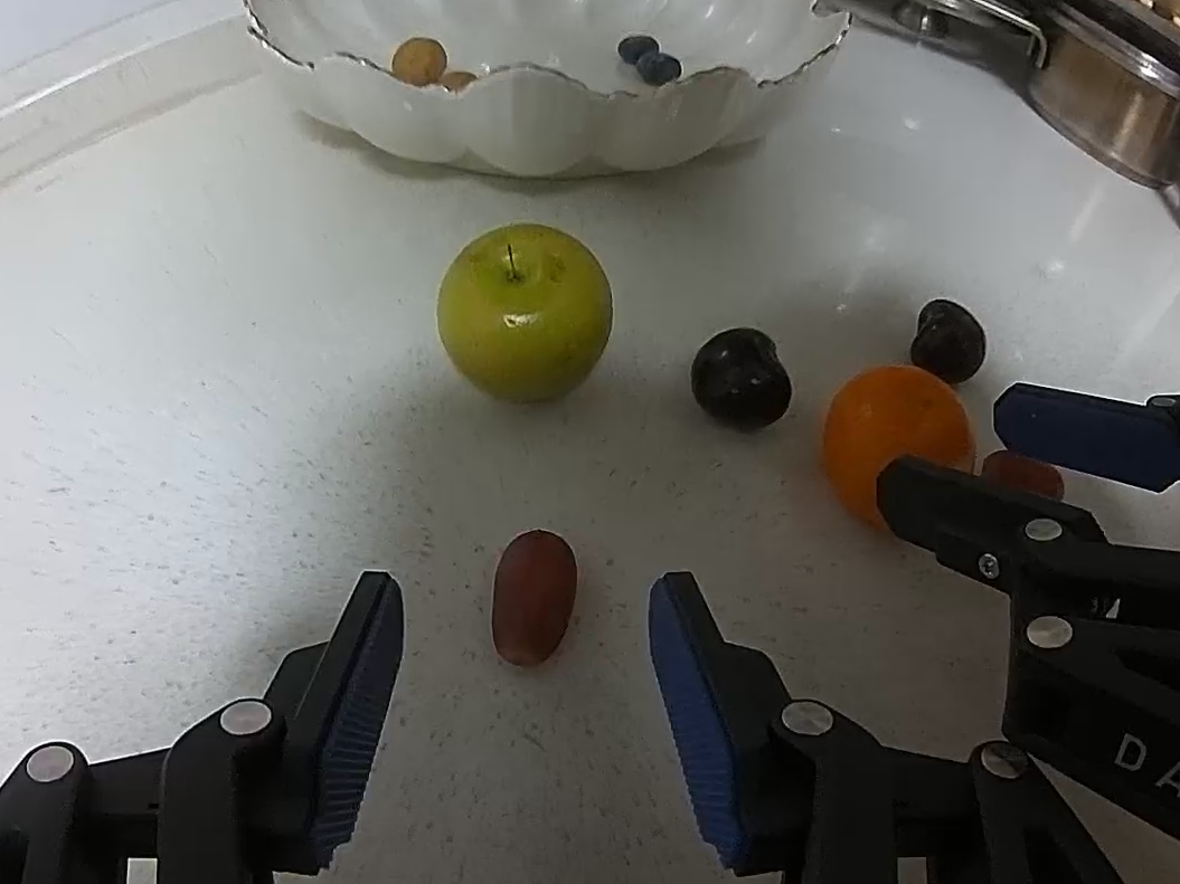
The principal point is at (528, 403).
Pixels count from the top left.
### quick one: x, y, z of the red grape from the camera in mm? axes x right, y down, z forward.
(2, 44, 150)

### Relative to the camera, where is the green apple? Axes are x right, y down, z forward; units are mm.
(-1, -25, 173)

